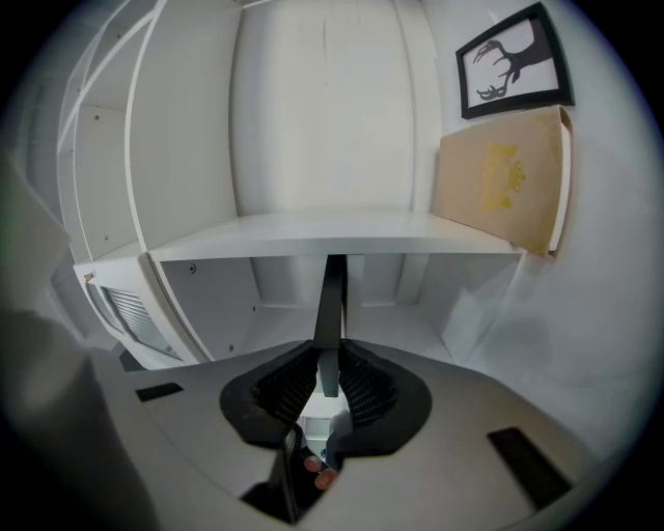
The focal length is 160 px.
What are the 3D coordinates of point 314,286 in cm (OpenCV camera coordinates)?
(-4.7, 6.7, 44.3)

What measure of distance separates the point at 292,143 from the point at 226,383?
407 millimetres

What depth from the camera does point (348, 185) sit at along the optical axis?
33.8 centimetres

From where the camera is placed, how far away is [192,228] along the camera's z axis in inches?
8.41

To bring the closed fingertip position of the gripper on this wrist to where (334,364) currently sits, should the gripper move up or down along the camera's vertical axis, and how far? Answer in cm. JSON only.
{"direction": "down", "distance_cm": 2.0}

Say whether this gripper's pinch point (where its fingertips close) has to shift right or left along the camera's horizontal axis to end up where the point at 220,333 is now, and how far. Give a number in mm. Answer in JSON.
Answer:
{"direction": "left", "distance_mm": 210}

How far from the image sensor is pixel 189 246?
0.442 feet

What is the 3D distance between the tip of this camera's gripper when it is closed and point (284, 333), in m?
0.312

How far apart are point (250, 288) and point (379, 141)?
1.584ft

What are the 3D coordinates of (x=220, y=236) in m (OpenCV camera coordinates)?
(-0.129, -0.031, 0.159)

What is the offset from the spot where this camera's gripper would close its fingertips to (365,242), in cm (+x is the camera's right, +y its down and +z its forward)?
(3.6, -7.1, 2.4)

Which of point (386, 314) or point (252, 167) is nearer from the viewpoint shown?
point (252, 167)

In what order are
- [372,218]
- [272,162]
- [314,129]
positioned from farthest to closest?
[272,162] → [314,129] → [372,218]

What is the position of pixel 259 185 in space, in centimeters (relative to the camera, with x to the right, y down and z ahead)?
(-17.3, -18.9, 33.8)

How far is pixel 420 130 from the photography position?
26.4 centimetres

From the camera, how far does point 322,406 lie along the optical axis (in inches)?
9.66

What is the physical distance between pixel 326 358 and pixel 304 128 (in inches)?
16.24

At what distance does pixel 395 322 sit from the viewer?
1.294ft

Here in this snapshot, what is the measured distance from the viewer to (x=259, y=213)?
36.7 centimetres

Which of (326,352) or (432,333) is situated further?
(432,333)

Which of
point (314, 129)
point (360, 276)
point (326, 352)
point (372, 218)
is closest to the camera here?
point (326, 352)

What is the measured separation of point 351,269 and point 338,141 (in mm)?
312

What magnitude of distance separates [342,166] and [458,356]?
0.493 meters

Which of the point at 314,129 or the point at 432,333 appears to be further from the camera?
the point at 432,333

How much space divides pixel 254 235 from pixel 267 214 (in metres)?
0.227

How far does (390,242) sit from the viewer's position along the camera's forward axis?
130mm

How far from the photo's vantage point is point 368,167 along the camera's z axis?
31.8 centimetres
